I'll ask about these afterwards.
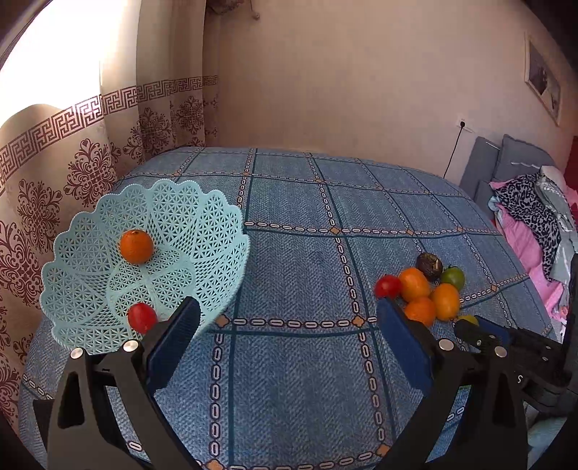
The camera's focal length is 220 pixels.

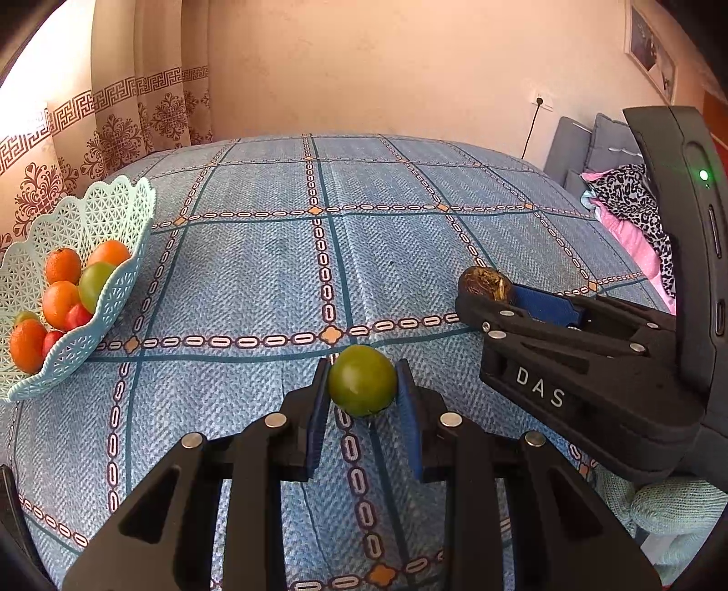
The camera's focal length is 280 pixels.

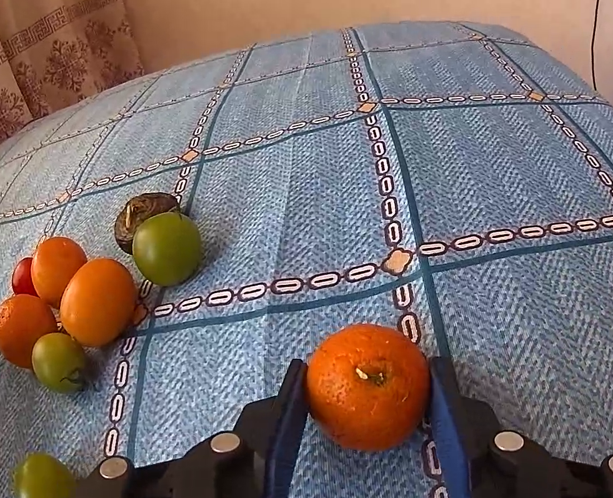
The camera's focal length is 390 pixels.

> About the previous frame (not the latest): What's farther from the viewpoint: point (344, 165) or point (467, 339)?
point (344, 165)
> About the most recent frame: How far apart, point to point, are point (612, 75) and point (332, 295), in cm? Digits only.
151.3
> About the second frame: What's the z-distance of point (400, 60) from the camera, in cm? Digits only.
80.1
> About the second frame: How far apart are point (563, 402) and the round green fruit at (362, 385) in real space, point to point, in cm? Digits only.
7.2
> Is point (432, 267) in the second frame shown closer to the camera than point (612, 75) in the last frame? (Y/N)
Y
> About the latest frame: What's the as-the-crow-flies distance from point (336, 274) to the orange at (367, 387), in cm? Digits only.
7.0
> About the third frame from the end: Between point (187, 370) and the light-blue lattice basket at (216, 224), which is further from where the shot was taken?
light-blue lattice basket at (216, 224)
